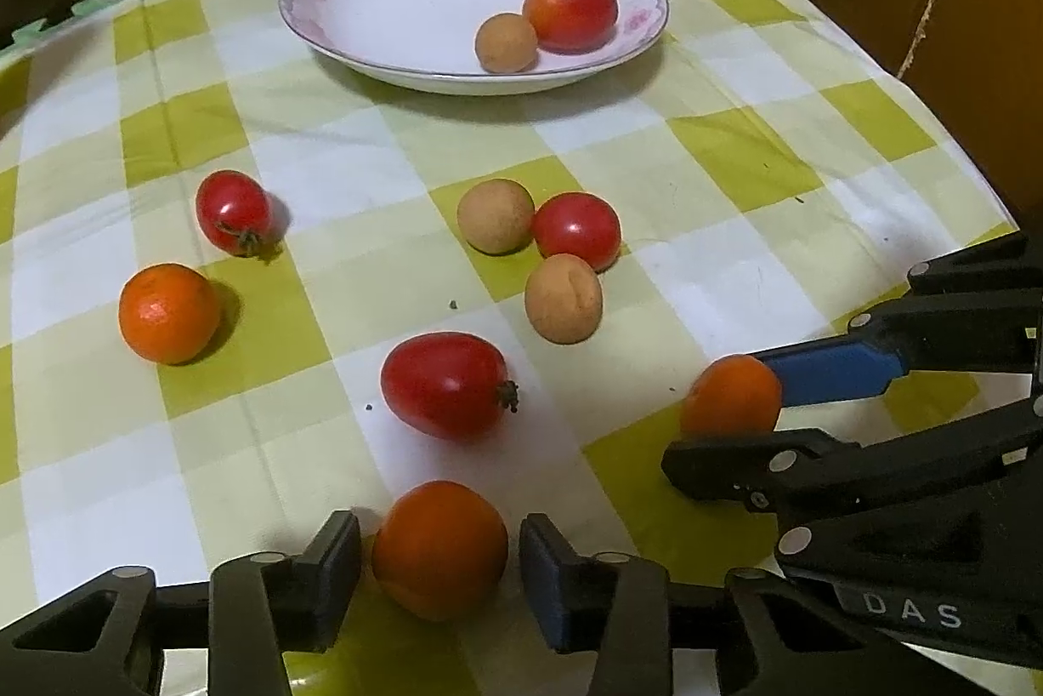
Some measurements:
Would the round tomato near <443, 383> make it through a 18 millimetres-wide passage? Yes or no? no
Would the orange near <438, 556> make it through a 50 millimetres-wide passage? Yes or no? yes
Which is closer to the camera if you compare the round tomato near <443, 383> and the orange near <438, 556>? the orange
